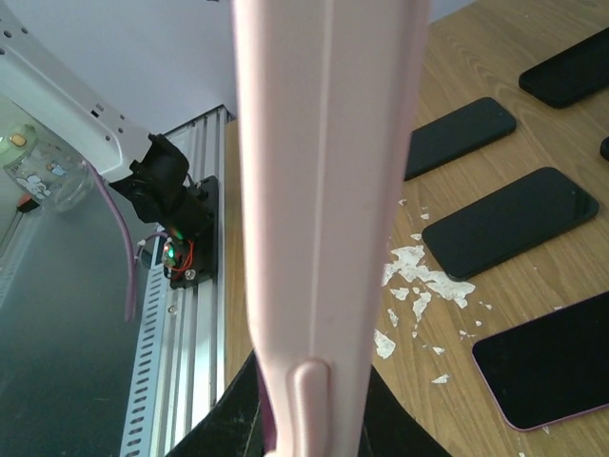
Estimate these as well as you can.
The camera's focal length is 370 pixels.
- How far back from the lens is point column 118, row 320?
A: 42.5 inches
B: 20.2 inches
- B
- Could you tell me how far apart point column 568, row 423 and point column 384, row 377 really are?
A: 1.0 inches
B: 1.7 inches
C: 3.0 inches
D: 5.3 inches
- D
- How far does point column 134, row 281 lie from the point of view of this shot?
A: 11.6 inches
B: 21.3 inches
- B
